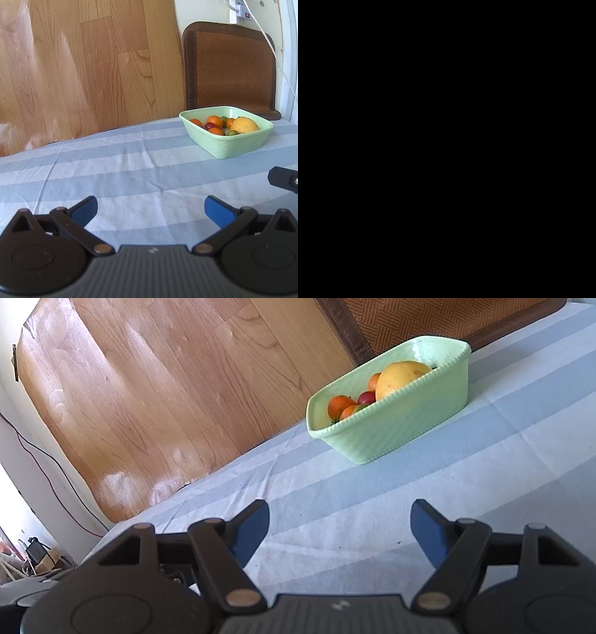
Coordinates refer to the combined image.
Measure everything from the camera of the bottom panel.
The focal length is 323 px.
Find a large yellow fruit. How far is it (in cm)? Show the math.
Position in the image: (400, 376)
Opposite edges: (375, 386), (421, 362)
Span in the image = √((421 - 375)² + (386 - 362)²) = 52 px
Real span ≈ 4.9 cm
Depth = focal length · real span / span in the image = 323 · 4.9 / 52 = 30.4 cm
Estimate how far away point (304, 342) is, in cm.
51.5
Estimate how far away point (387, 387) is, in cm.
28.4
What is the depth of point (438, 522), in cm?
9.8
